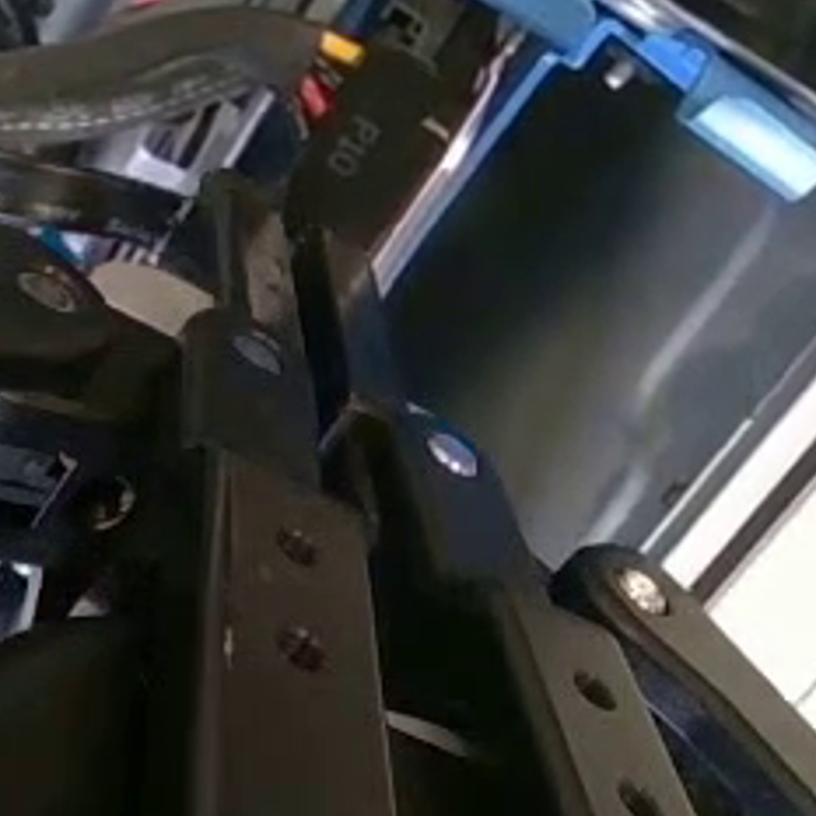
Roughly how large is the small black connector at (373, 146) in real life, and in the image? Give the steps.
Real size: about 2.2 cm
Edge pixels: (328, 229), (421, 60)
Size in pixels = sqrt((421 - 328)^2 + (229 - 60)^2) = 193 px
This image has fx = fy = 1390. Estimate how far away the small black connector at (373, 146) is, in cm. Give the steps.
Distance = focal length * real size / size in pixels = 1390 * 2.2 / 193 = 15.8 cm
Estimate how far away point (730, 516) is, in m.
0.165
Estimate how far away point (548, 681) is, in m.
0.092
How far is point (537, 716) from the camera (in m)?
0.088
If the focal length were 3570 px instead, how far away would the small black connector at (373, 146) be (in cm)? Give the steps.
Distance = focal length * real size / size in pixels = 3570 * 2.2 / 193 = 40.7 cm
